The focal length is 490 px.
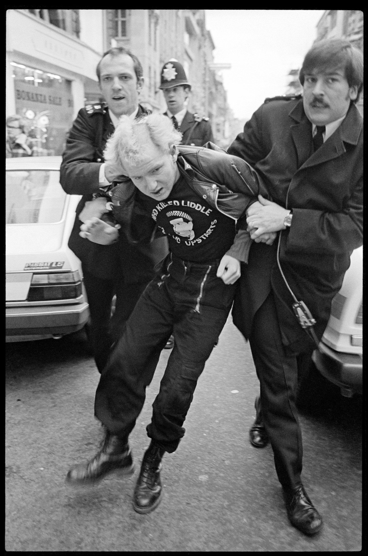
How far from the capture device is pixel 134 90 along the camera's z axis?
2.61 metres

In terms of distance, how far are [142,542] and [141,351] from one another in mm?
793

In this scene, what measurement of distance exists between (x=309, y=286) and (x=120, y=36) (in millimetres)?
24344

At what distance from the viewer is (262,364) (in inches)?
86.9

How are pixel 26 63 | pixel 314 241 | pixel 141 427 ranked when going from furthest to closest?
pixel 26 63 > pixel 141 427 > pixel 314 241

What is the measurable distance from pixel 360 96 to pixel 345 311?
3.40 ft

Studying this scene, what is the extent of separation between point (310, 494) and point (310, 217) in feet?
4.45

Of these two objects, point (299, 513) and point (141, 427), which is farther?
point (141, 427)

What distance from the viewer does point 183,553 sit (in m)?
2.00

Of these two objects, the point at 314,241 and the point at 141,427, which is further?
the point at 141,427

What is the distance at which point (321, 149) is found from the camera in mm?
1930

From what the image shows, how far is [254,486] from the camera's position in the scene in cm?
243

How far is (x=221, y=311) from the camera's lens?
2.24m

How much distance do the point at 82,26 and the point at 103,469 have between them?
61.3 feet

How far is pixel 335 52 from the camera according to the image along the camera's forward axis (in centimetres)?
183

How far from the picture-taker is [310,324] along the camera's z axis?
6.90ft

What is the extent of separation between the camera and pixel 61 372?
149 inches

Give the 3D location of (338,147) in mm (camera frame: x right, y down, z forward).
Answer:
(594, -505, 1904)

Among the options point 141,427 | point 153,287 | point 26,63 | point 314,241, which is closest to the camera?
point 314,241

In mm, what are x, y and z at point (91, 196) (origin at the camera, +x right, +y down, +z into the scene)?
(-481, -426, 2572)

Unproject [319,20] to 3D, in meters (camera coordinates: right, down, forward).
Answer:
(0.61, -1.15, 2.21)

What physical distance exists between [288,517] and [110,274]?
1475 mm

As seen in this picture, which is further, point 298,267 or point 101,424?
point 101,424
